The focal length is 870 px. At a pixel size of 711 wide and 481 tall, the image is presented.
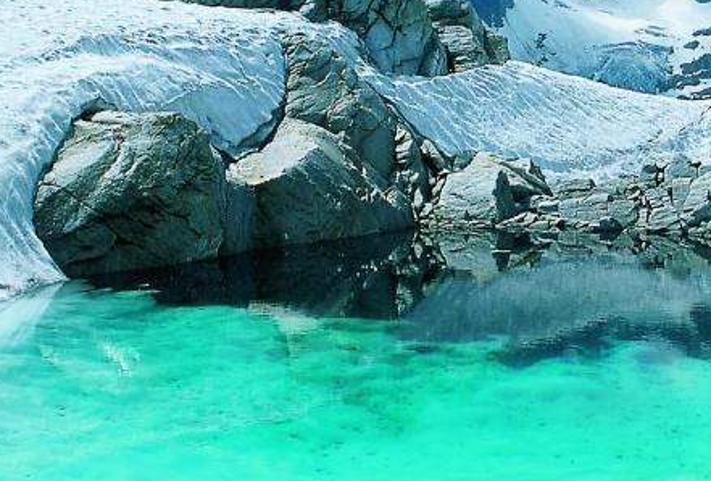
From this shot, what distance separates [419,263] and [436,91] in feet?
50.4

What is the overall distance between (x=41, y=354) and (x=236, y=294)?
16.6 ft

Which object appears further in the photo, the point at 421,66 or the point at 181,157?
the point at 421,66

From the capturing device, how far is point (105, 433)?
9.99 metres

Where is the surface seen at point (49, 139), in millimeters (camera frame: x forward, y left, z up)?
(19977, 6429, 2211)

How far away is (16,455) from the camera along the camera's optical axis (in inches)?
367

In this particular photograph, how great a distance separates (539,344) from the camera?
45.3ft

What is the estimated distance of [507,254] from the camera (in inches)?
935

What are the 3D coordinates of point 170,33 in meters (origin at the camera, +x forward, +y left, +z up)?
(26.99, 5.41, 6.23)

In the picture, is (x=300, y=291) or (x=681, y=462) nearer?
(x=681, y=462)

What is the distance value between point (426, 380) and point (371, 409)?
1431 millimetres

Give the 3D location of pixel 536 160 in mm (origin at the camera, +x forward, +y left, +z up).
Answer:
(34404, -7314, 3225)

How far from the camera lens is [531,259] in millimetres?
22947

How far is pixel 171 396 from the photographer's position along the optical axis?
1136 centimetres

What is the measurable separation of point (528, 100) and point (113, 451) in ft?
103

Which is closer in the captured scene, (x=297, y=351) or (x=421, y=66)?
(x=297, y=351)

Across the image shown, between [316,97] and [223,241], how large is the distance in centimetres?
849

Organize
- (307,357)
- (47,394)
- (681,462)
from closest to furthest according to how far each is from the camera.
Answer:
(681,462)
(47,394)
(307,357)

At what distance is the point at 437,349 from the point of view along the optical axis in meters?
13.7

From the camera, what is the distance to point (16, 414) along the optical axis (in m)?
10.5

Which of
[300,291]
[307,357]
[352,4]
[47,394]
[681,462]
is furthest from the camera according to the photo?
[352,4]

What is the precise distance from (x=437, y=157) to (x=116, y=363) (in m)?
21.0

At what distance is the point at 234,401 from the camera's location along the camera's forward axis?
1118 centimetres
